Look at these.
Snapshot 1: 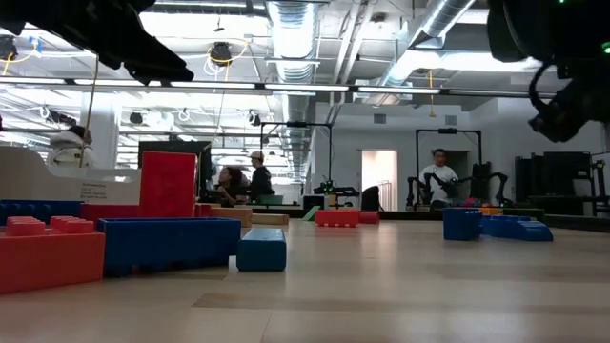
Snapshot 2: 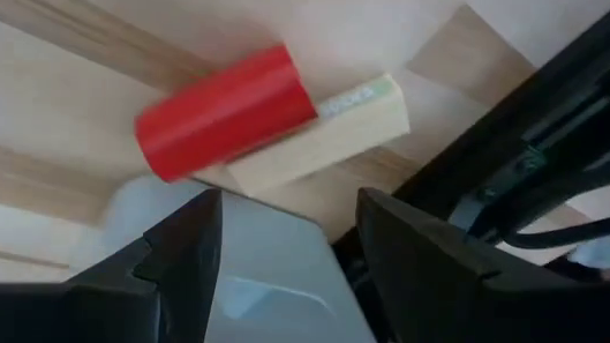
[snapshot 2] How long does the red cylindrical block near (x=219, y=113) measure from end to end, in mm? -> About 59 millimetres
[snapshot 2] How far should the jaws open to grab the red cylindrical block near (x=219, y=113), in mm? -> About 31 millimetres
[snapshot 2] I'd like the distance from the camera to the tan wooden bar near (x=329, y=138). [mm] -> About 158 millimetres
